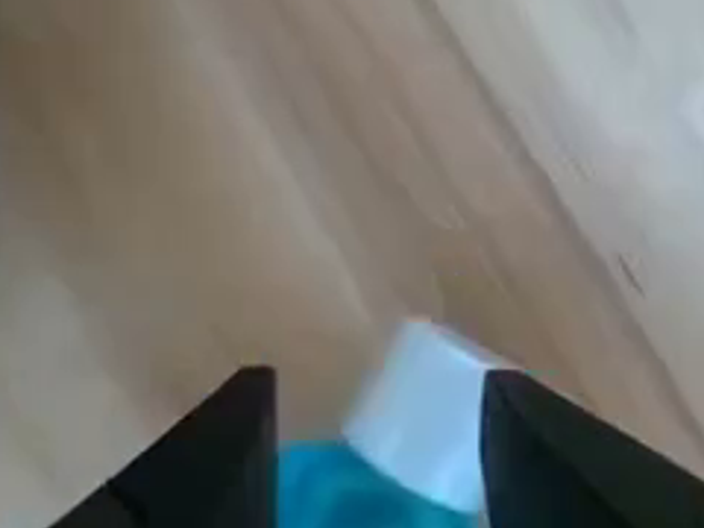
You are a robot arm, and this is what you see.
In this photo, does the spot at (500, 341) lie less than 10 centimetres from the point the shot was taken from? No.
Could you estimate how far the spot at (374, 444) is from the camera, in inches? I'd say 5.4 inches.
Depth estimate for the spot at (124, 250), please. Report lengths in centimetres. Close to 15.9 centimetres.
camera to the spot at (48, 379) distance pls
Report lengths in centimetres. The spot at (48, 379) sits about 16.1 centimetres away.
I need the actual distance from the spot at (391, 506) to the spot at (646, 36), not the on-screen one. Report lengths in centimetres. approx 7.9 centimetres
